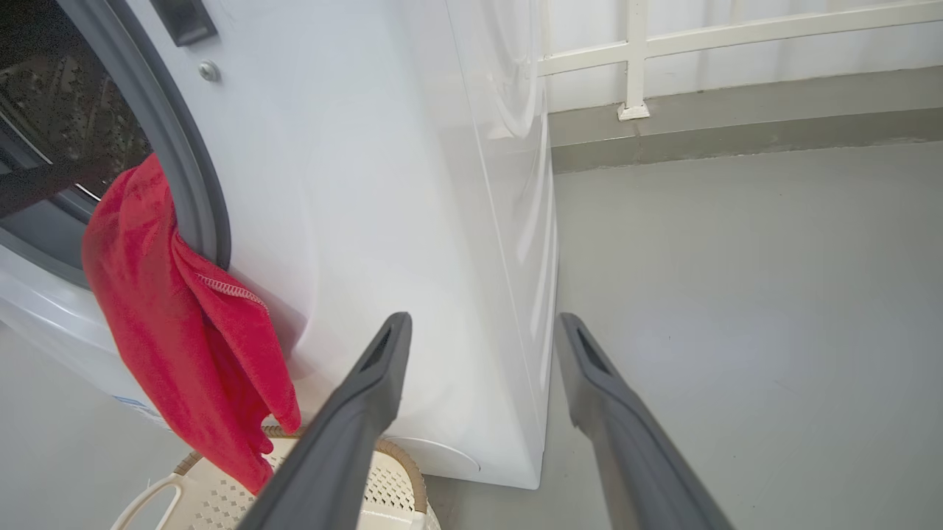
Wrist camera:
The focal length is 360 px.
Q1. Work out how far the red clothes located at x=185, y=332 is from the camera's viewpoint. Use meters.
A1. around 0.245 meters

